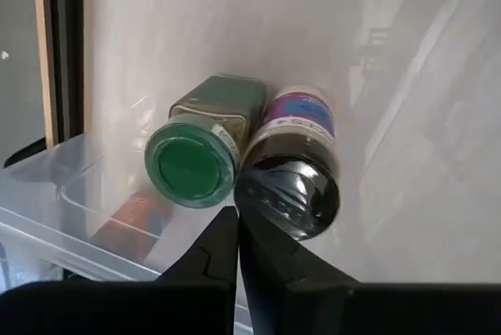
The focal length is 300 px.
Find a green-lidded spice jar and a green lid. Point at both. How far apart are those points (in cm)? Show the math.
Green-lidded spice jar: pixel (196, 145), depth: about 13.2 cm
Green lid: pixel (189, 164), depth: about 13.7 cm
Offset across the image: about 0.9 cm
Depth offset = 13.7 - 13.2 = 0.5 cm
Total distance = sqrt(offset across the image^2 + depth offset^2) = sqrt(0.9^2 + 0.5^2) = 1.0 cm
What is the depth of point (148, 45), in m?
0.231
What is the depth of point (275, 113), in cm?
16.4
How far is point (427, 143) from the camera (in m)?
0.202
